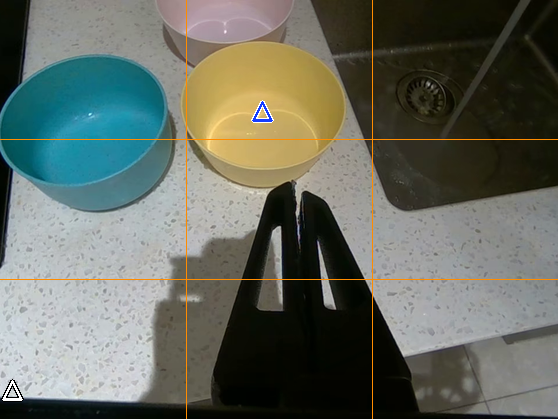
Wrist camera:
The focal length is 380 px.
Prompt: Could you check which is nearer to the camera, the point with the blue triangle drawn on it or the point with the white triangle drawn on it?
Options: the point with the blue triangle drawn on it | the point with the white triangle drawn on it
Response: the point with the white triangle drawn on it

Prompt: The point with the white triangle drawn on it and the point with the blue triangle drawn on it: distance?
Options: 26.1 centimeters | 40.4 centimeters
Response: 26.1 centimeters

